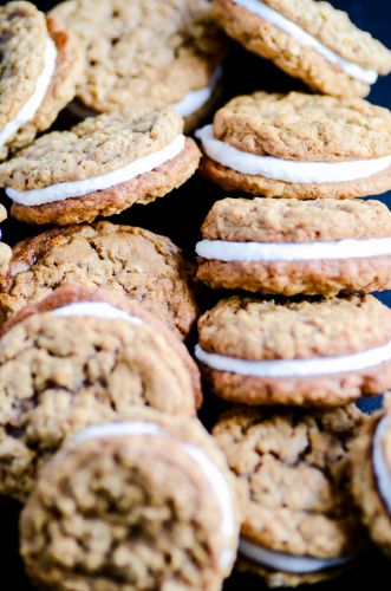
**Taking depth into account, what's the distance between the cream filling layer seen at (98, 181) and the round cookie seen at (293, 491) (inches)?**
5.2 inches

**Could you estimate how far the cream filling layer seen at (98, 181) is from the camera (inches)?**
15.9 inches

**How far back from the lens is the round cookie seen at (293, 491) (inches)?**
14.5 inches

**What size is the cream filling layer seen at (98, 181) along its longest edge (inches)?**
2.6 inches

